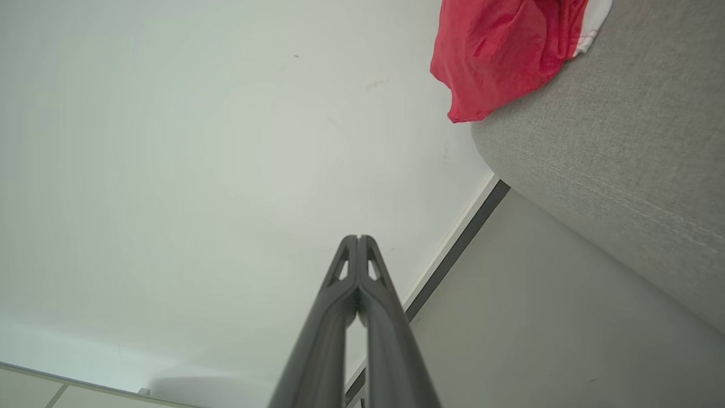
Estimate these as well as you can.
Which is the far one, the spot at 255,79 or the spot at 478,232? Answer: the spot at 478,232
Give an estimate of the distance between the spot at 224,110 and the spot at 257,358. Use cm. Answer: 80.5 cm
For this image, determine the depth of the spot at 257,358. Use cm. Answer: 95.7 cm
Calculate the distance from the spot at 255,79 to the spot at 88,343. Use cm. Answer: 98.6 cm
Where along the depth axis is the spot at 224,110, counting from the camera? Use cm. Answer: 57.3 cm
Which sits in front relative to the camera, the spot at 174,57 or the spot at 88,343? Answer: the spot at 174,57
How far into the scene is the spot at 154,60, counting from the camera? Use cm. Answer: 51.8 cm
